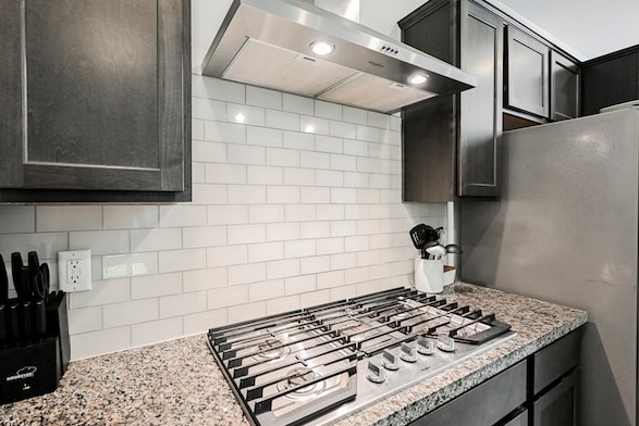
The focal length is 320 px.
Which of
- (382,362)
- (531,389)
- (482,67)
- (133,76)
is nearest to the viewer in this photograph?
(133,76)

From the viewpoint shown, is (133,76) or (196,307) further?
(196,307)

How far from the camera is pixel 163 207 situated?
3.83 ft

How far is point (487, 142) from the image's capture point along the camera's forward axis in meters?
1.68

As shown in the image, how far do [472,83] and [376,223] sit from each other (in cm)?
80

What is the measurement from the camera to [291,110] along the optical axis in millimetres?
1418

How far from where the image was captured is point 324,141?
1529mm

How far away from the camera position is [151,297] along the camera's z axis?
1.16m

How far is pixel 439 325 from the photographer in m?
1.20

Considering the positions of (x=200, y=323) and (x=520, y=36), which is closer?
(x=200, y=323)

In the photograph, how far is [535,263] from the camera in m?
1.65

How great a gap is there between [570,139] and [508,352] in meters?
1.08

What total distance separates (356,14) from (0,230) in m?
1.43

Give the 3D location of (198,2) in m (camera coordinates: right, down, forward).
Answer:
(-0.46, -0.81, 1.21)

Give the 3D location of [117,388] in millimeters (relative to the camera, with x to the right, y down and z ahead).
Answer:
(-563, 488, 896)

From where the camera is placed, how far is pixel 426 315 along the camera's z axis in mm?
1372

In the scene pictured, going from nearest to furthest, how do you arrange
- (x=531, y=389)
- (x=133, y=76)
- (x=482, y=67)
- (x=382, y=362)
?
(x=133, y=76) → (x=382, y=362) → (x=531, y=389) → (x=482, y=67)

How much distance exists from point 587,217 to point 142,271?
1895 millimetres

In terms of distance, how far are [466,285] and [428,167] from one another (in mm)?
785

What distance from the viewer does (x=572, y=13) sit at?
7.82 feet

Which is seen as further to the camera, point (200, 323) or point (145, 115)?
point (200, 323)

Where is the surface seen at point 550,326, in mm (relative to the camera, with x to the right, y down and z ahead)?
(935, 460, 1304)

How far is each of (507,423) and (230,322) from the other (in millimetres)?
1058
